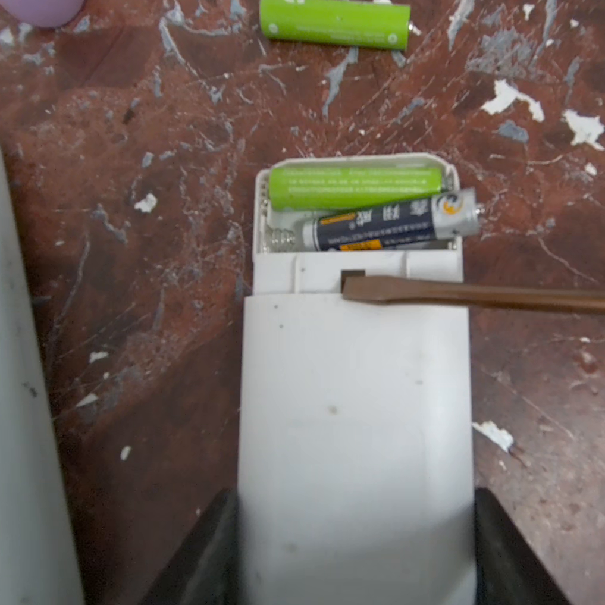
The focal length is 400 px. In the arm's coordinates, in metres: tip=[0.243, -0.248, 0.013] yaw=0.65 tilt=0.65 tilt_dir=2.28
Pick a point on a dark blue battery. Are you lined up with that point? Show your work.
Dark blue battery: pixel (393, 221)
Where the gripper would land if lowered vertically: (356, 518)
Gap right in the image ≈ 0.009 m
Gap up in the image ≈ 0.065 m
Image right, in the arm's axes = (cos(yaw), sin(yaw)) = (cos(0.65), sin(0.65)) = (0.796, 0.605)
Image up, in the arm's axes = (-sin(yaw), cos(yaw)) = (-0.605, 0.796)
Move = gap right × image right + gap up × image up = 0.009 × (0.796, 0.605) + 0.065 × (-0.605, 0.796) = (-0.032, 0.057) m
Goal = tip + move = (0.243, -0.248) + (-0.032, 0.057) = (0.211, -0.191) m
Distance to move = √((-0.032)² + 0.057²) = 0.065 m
Lined up (within 0.02 m)? 0.065 ≥ 0.02, so no
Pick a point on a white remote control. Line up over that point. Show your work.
White remote control: pixel (353, 425)
Where the gripper would land if lowered vertically: (356, 518)
Gap right in the image ≈ 0.000 m
Gap up in the image ≈ 0.021 m
Image right, in the arm's axes = (cos(yaw), sin(yaw)) = (cos(0.65), sin(0.65)) = (0.796, 0.605)
Image up, in the arm's axes = (-sin(yaw), cos(yaw)) = (-0.605, 0.796)
Move = gap right × image right + gap up × image up = 0.000 × (0.796, 0.605) + 0.021 × (-0.605, 0.796) = (-0.013, 0.017) m
Goal = tip + move = (0.243, -0.248) + (-0.013, 0.017) = (0.230, -0.231) m
Distance to move = √((-0.013)² + 0.017²) = 0.021 m
Lined up before moving (within 0.02 m)? 0.021 ≥ 0.02, so no
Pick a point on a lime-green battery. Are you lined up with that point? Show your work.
Lime-green battery: pixel (353, 181)
Where the gripper would land if lowered vertically: (356, 518)
Gap right in the image ≈ -0.001 m
Gap up in the image ≈ 0.075 m
Image right, in the arm's axes = (cos(yaw), sin(yaw)) = (cos(0.65), sin(0.65)) = (0.796, 0.605)
Image up, in the arm's axes = (-sin(yaw), cos(yaw)) = (-0.605, 0.796)
Move = gap right × image right + gap up × image up = -0.001 × (0.796, 0.605) + 0.075 × (-0.605, 0.796) = (-0.046, 0.059) m
Goal = tip + move = (0.243, -0.248) + (-0.046, 0.059) = (0.197, -0.189) m
Distance to move = √((-0.046)² + 0.059²) = 0.075 m
Lined up (within 0.02 m)? 0.075 ≥ 0.02, so no
